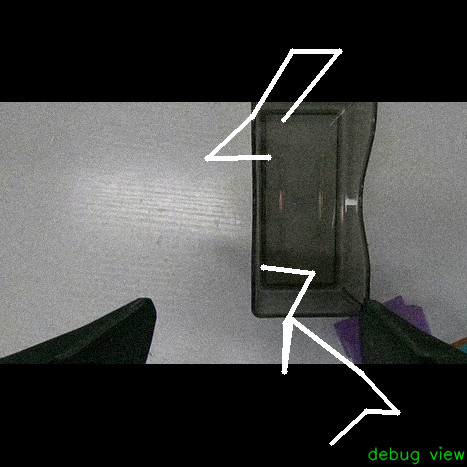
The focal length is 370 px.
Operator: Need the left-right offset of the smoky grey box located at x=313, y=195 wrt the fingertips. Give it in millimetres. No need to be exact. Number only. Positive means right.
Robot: 47
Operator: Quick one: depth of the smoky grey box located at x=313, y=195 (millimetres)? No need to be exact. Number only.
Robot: 300
